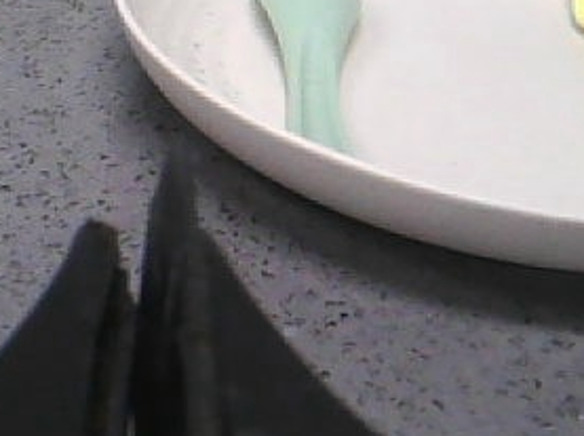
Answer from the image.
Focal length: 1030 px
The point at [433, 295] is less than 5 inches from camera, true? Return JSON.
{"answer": false}
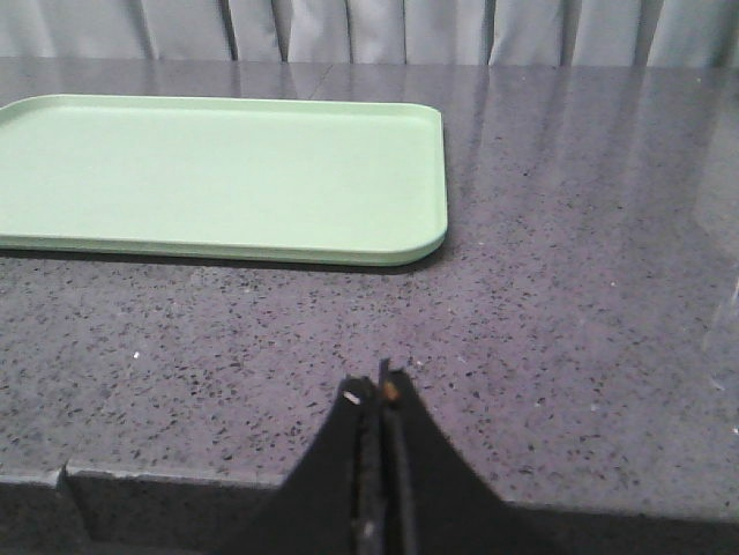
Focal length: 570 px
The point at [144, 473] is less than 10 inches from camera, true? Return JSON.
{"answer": true}
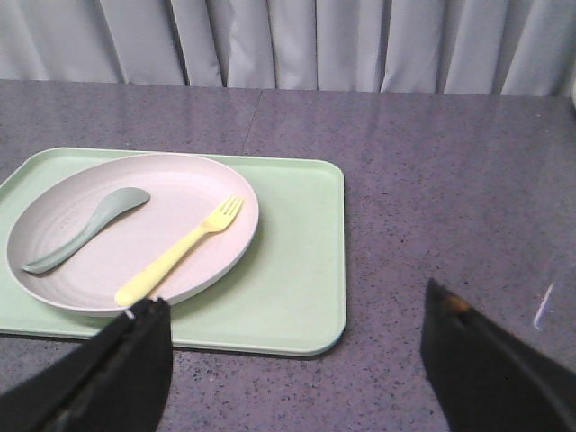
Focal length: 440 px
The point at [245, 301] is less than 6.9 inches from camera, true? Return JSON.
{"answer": false}
